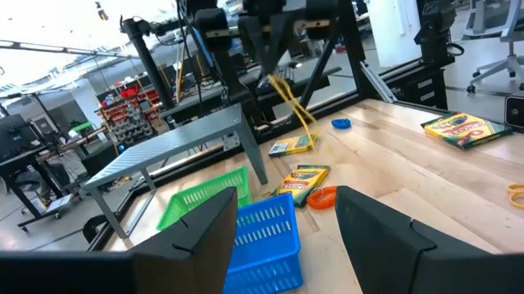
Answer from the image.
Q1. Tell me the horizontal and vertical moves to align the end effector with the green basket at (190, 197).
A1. Needs 5.9 inches to the left and 7.8 inches down to point at the green basket at (190, 197).

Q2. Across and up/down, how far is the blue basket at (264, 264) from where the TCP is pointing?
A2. 0.4 inches to the left and 5.6 inches down, then it's aligned.

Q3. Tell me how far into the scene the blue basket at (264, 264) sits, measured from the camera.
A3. It's about 10.3 inches away.

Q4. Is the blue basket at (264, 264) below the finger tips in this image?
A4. Yes.

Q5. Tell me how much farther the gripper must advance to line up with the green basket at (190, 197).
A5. Roughly 13.3 inches.

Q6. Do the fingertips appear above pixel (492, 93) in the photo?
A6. No.

